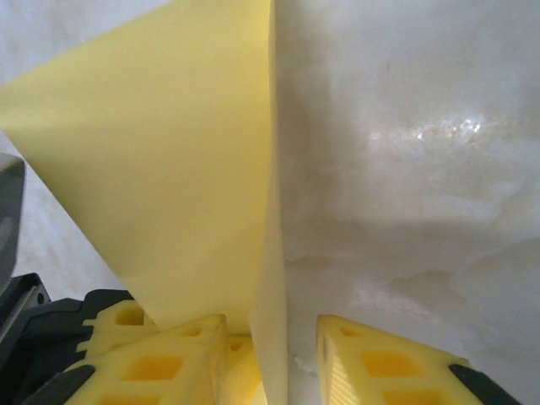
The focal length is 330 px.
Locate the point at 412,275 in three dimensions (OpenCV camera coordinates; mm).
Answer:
(42, 21, 98)

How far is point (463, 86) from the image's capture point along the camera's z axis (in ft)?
0.26

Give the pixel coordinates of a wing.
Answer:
(169, 169)

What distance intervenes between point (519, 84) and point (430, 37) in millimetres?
23

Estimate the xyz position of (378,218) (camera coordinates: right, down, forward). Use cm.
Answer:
(3.3, 0.4, 10.0)

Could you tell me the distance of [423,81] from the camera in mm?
84

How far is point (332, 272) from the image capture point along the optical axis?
0.377ft

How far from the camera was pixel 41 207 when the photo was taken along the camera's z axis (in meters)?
0.28

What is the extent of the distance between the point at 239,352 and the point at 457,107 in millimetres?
100

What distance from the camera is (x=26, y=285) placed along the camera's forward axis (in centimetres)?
14.0

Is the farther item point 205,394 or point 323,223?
point 323,223

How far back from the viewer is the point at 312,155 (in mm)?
109

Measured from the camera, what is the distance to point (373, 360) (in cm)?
7.0

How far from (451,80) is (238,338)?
103 mm

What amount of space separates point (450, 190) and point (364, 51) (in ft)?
0.14

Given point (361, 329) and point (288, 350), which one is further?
point (288, 350)

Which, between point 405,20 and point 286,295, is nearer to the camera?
point 405,20

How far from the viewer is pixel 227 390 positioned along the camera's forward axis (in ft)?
0.34
